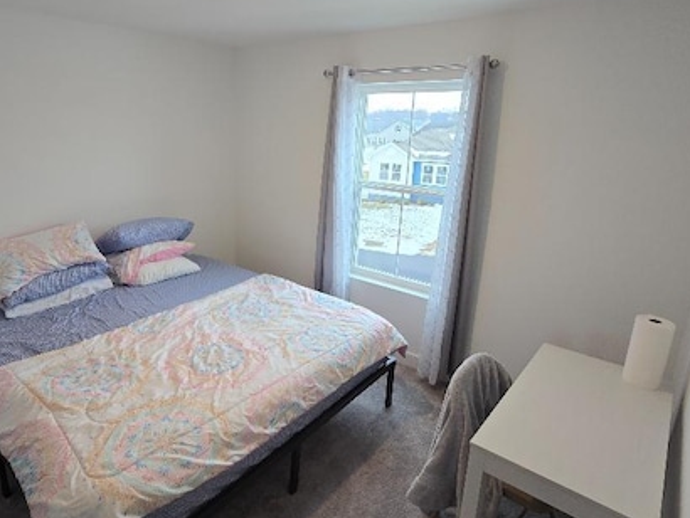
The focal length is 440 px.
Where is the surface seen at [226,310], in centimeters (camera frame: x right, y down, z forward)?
(-72, 30, 250)

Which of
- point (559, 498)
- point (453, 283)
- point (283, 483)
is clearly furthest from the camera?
point (453, 283)

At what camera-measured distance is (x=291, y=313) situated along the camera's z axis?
8.32 feet

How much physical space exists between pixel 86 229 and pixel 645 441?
3.05 m

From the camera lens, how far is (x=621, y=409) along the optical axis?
1887 mm

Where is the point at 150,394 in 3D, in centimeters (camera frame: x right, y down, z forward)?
(-80, 54, 169)

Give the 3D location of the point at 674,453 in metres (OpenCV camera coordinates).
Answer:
(1.15, 0.69, 1.80)

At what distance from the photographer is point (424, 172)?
119 inches

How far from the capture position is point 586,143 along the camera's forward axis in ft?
7.90

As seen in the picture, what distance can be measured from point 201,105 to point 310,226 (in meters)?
1.36

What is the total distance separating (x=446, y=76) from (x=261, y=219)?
191cm

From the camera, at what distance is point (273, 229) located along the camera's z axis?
3.76 m

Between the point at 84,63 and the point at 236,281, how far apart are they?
5.82 ft

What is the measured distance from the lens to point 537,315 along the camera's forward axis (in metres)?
2.73

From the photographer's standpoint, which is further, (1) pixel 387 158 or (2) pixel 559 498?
(1) pixel 387 158

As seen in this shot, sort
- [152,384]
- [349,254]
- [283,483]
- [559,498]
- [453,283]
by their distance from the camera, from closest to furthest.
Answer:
1. [559,498]
2. [152,384]
3. [283,483]
4. [453,283]
5. [349,254]

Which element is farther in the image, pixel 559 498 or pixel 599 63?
pixel 599 63

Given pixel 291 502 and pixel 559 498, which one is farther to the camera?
pixel 291 502

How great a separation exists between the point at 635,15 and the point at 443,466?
219 cm

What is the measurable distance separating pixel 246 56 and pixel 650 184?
2.91 m

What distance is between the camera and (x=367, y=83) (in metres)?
3.03

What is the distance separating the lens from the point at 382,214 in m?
3.30

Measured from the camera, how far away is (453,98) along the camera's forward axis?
283 centimetres
